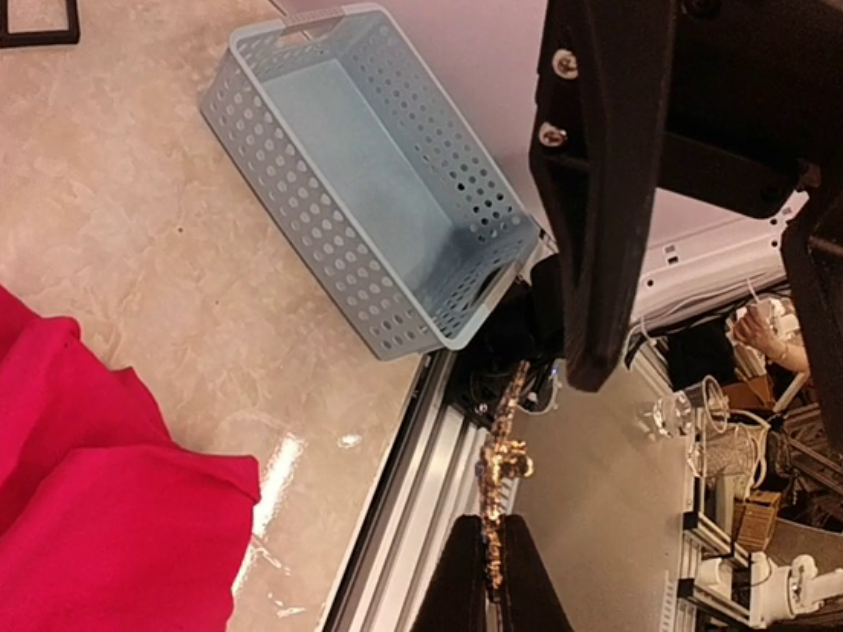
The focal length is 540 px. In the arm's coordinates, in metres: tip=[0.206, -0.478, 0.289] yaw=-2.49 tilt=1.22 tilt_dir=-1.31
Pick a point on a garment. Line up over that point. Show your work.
Garment: at (119, 528)
Where the gripper would land: (174, 537)
Offset right in the picture ~ -0.030 m
Offset up in the picture ~ -0.003 m
Picture right, in the arm's axes = (cos(yaw), sin(yaw)) = (cos(-2.49), sin(-2.49)) = (-0.795, -0.606)
Picture up, in the arm's axes = (-sin(yaw), cos(yaw)) = (0.606, -0.795)
Move = offset right * picture right + offset up * picture up = -0.030 * (-0.795, -0.606) + (-0.003) * (0.606, -0.795) = (0.022, 0.021) m
New position = tip + move = (0.206, -0.478) + (0.022, 0.021) = (0.228, -0.457) m
Length of the move = sqrt(0.022**2 + 0.021**2) = 0.030 m
Lined up to begin with (within 0.02 m)? 0.030 >= 0.02, so no
